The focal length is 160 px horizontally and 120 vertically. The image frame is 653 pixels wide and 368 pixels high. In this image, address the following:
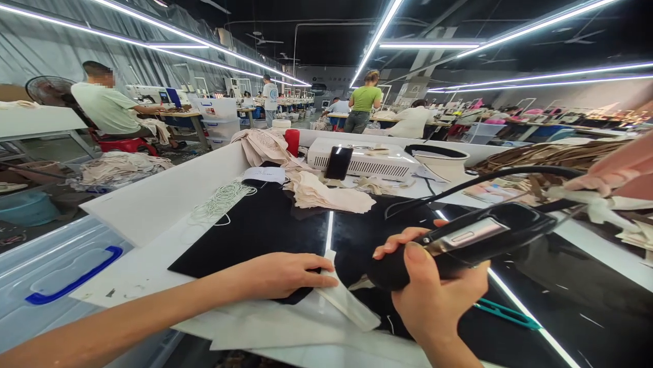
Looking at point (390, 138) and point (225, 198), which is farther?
point (390, 138)

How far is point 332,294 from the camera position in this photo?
0.817ft

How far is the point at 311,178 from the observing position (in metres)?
0.45

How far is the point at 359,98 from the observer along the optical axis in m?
2.31

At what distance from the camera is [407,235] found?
0.19 meters

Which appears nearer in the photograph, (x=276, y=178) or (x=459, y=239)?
(x=459, y=239)

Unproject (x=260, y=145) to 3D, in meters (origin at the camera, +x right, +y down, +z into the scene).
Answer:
(-0.233, -0.181, 0.524)

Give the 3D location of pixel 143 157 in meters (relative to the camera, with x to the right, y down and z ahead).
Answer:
(-1.500, -0.290, 1.032)

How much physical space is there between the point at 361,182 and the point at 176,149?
9.430 ft

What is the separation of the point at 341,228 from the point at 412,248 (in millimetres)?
988

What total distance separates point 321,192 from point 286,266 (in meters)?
0.25

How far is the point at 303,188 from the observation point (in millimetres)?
398

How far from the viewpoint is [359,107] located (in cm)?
236.8

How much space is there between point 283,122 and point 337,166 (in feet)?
1.30

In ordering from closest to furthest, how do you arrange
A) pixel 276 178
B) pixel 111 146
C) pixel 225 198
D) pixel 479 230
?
pixel 479 230, pixel 225 198, pixel 276 178, pixel 111 146

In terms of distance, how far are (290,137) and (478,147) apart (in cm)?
89.1

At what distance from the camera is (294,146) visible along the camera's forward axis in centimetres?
70.2

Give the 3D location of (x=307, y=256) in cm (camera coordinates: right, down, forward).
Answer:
(-3.1, 15.2, 25.0)

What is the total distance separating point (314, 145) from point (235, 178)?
13.84 inches

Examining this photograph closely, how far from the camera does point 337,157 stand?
0.59 meters

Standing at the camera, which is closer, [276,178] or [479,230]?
[479,230]

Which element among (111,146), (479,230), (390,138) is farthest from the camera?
(111,146)

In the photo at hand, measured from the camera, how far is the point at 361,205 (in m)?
0.47
